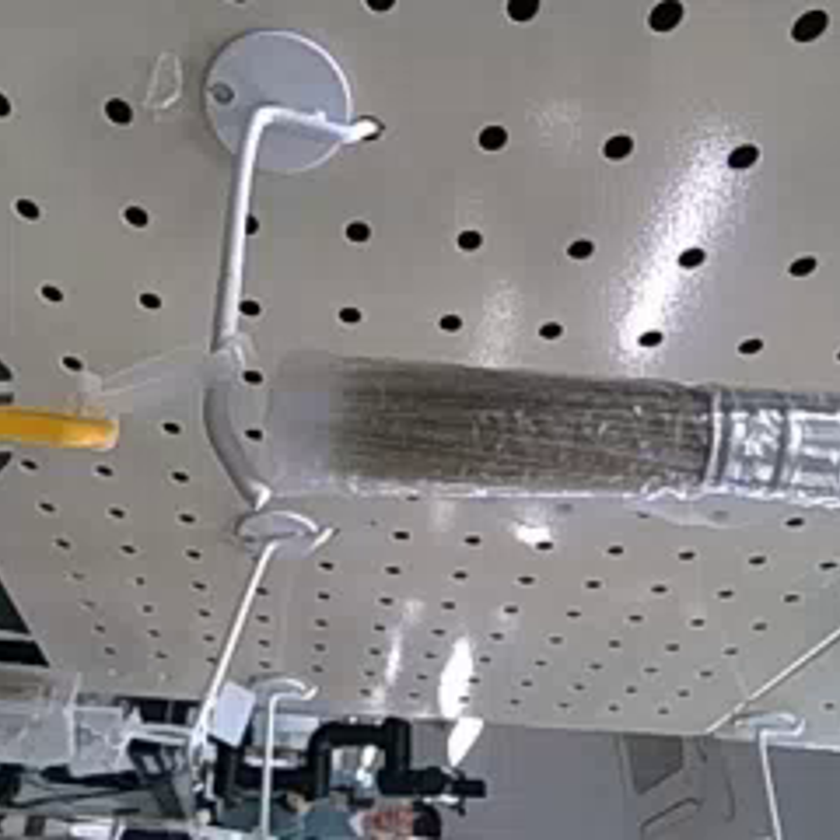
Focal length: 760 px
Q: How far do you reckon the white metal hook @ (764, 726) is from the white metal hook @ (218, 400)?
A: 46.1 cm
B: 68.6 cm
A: A: 46.1 cm
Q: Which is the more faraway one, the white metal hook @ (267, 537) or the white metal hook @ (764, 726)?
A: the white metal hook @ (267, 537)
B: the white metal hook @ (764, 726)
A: B: the white metal hook @ (764, 726)
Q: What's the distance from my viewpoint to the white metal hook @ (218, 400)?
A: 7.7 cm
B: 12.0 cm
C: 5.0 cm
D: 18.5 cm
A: B: 12.0 cm
